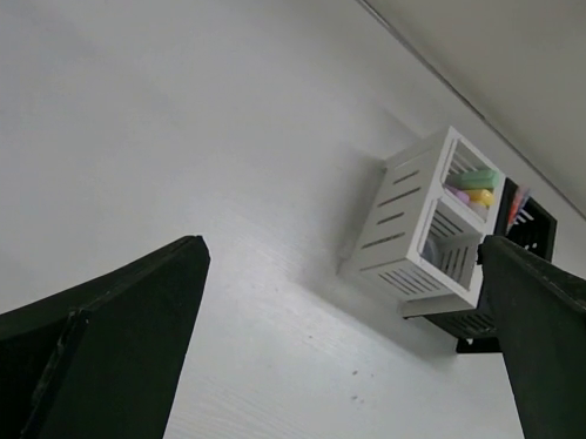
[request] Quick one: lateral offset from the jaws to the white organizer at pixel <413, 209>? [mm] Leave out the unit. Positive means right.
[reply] +63
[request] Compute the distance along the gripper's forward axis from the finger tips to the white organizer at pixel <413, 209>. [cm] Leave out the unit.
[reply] 21.8
